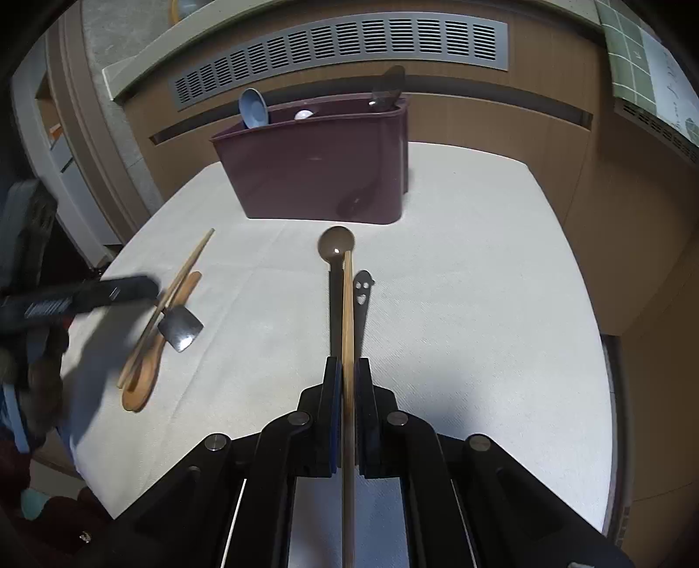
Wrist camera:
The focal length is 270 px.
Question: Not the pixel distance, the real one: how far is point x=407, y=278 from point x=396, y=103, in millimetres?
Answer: about 150 millimetres

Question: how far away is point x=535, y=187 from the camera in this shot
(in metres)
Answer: about 0.26 metres

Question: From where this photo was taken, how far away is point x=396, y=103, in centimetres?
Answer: about 18 centimetres

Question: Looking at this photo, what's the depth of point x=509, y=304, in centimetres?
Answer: about 17 centimetres

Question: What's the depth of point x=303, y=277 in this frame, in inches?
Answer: about 8 inches

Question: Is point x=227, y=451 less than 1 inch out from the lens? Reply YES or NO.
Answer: NO

